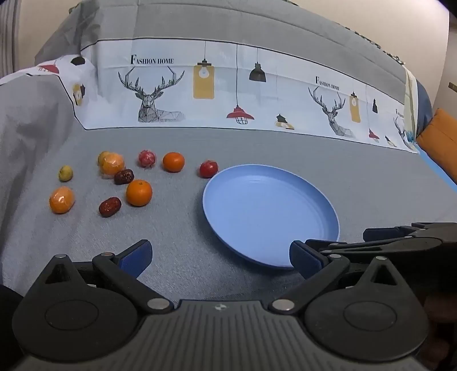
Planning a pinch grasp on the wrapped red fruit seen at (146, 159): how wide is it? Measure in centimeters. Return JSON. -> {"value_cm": 3}
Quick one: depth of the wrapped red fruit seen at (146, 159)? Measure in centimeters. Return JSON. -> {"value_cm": 34}
